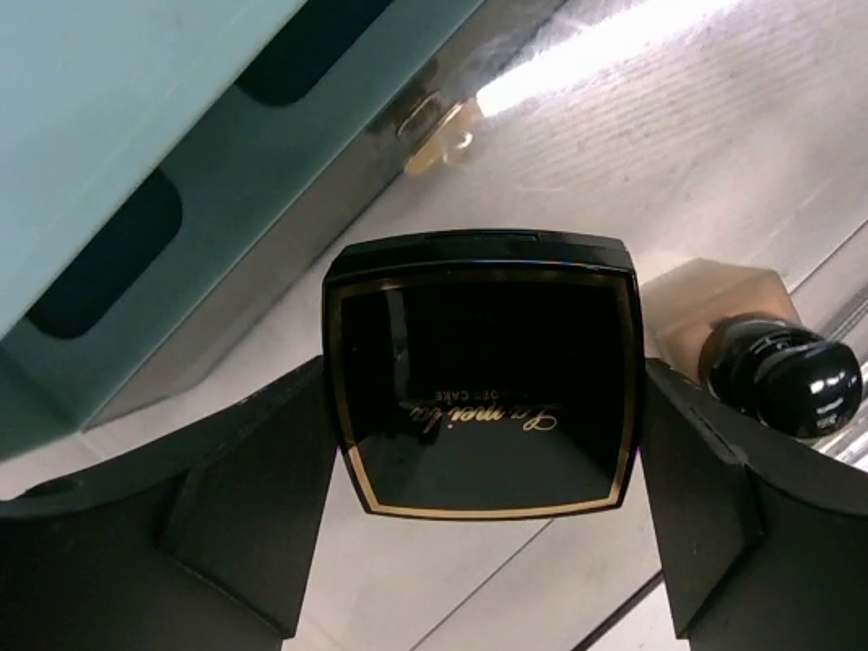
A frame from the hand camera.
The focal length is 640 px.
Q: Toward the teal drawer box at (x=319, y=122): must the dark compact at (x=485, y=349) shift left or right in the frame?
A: Left.
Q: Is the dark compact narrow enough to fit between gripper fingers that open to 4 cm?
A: No.
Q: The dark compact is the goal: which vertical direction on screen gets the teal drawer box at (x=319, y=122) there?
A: Down.
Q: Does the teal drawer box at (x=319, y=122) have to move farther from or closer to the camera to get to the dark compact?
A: Closer.
